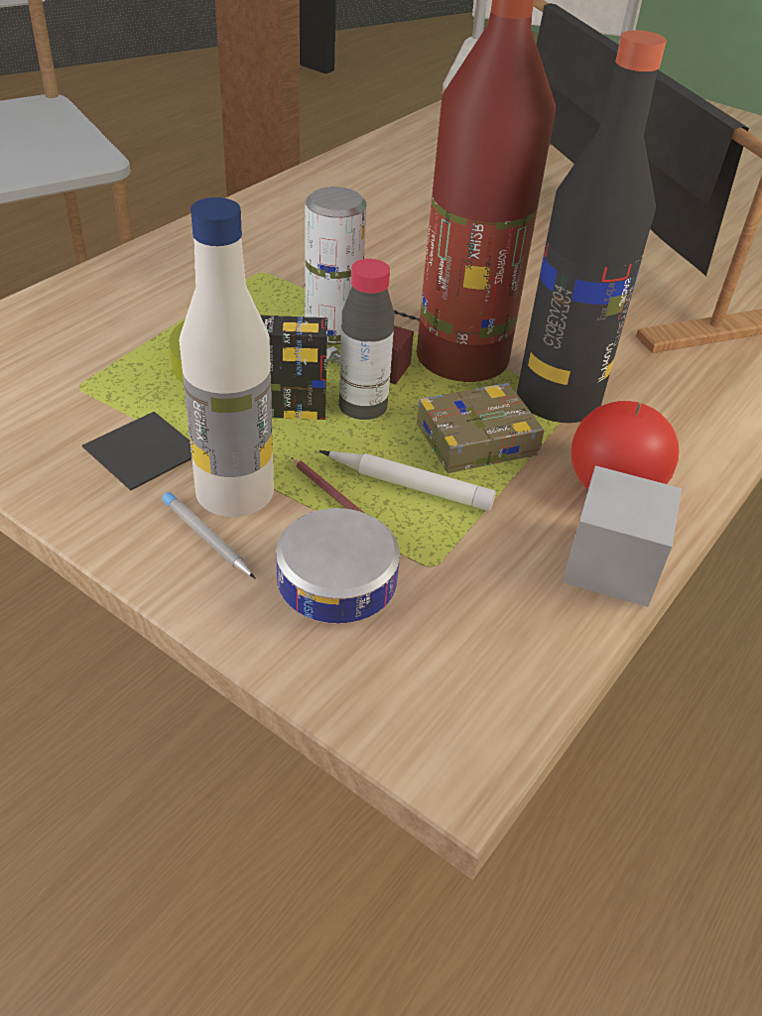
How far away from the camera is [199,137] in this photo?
9.876 ft

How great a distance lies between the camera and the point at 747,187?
3.897ft

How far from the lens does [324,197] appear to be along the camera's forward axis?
0.80 metres

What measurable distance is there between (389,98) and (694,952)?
3.00 metres

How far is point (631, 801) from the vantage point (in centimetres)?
137.0

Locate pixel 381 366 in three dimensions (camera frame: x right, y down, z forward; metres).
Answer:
(0.000, -0.116, 0.759)

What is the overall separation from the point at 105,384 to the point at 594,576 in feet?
1.47

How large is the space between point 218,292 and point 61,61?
10.958 feet

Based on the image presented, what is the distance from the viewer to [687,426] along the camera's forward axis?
2.670ft

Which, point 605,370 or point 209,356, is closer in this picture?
point 209,356

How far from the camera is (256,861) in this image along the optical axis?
1270mm

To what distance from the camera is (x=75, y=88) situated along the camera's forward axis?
3.25 m

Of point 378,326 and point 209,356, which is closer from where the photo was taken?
point 209,356

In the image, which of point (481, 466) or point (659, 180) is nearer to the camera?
point (481, 466)

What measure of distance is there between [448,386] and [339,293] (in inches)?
5.06

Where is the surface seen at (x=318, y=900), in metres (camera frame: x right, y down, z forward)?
(-0.083, 0.523, 1.237)

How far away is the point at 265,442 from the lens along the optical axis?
66.8 centimetres
